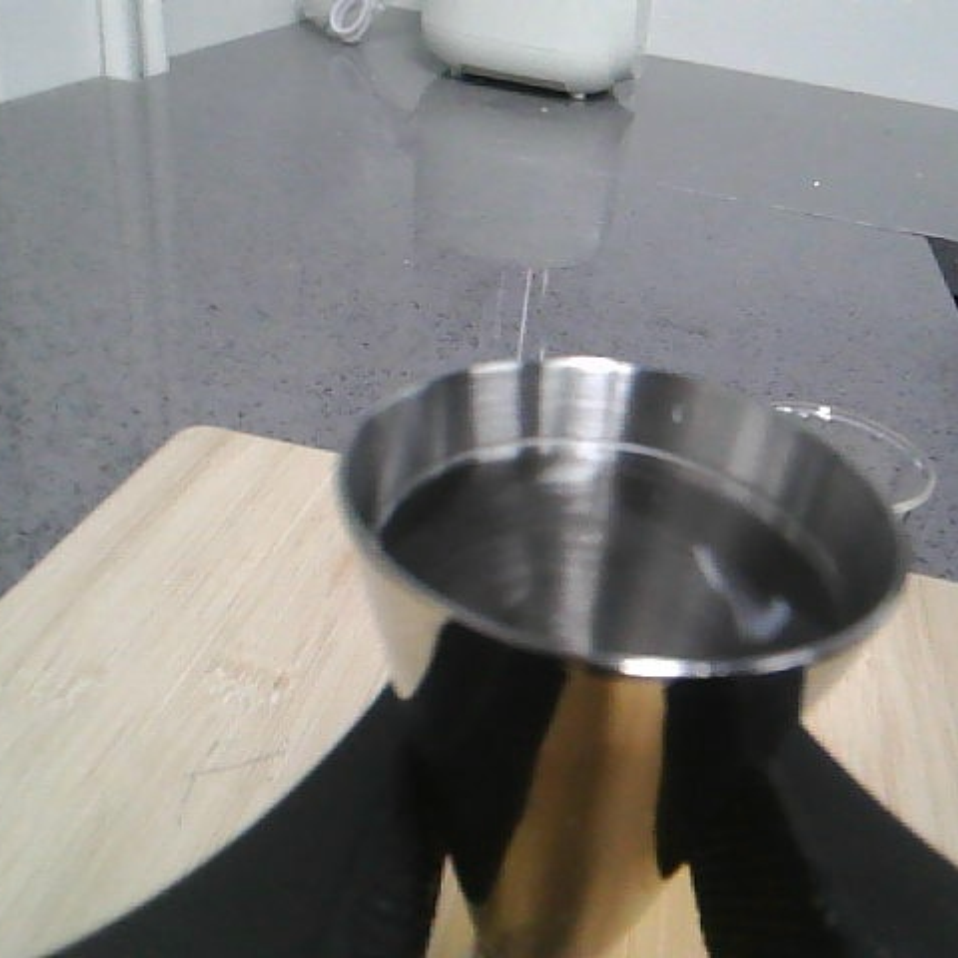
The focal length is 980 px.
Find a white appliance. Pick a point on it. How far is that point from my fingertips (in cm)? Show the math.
Where the fingertips would meet: pixel (574, 718), depth: about 11.6 cm
White appliance: pixel (537, 34), depth: about 88.6 cm
Ahead = object depth - fingertip depth = 88.6 - 11.6 = 77.0 cm
Right of the fingertips: about -3.5 cm
Down from the fingertips: about -39.5 cm
Distance = sqrt(ahead^2 + right^2 + down^2) = sqrt(77.0^2 + (-3.5)^2 + (-39.5)^2) = 86.6 cm
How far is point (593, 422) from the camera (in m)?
0.108
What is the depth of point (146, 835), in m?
0.195
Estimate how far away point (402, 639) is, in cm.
7.7
